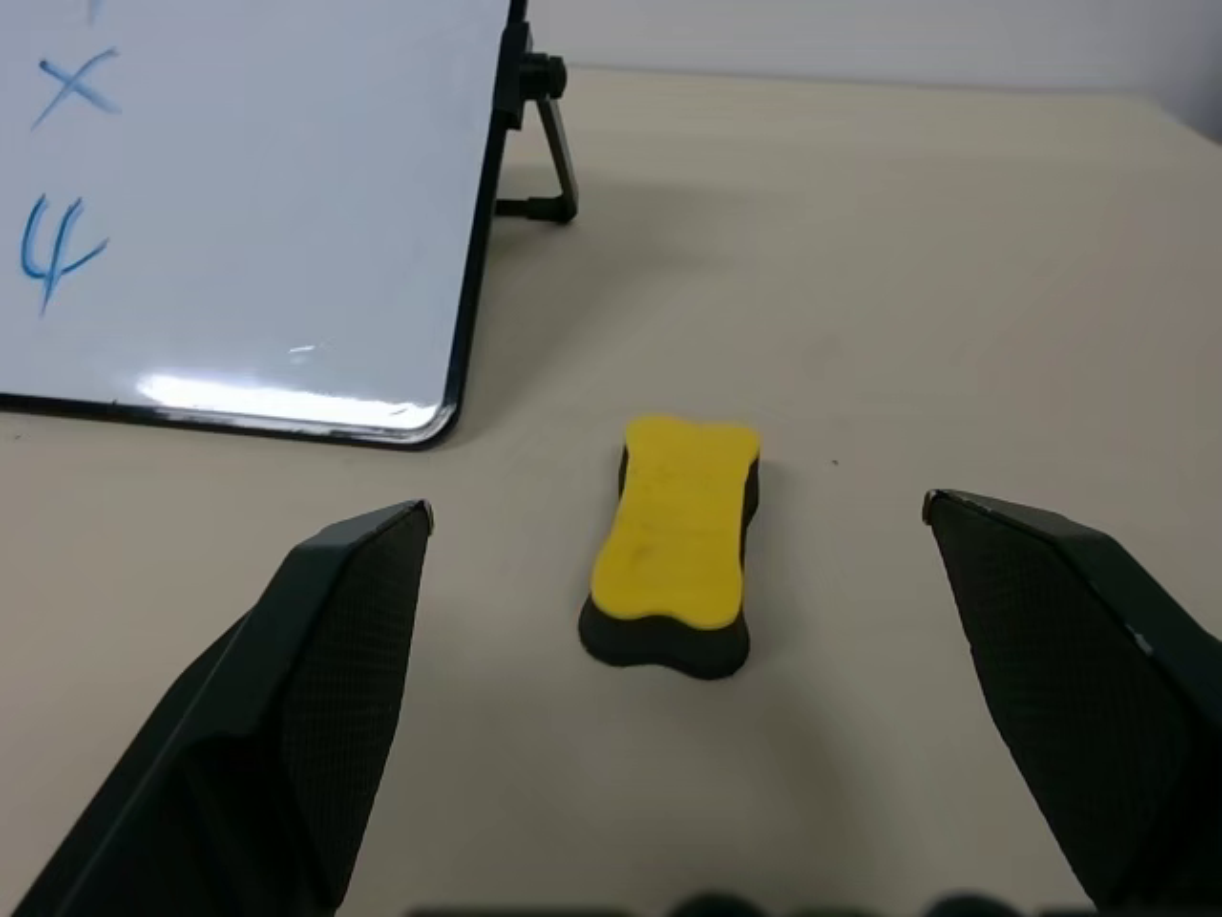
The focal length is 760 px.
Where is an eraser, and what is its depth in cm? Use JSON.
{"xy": [673, 539], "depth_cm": 16.6}
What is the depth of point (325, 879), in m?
0.068
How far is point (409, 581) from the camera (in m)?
0.096
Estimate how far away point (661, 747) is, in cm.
14.9
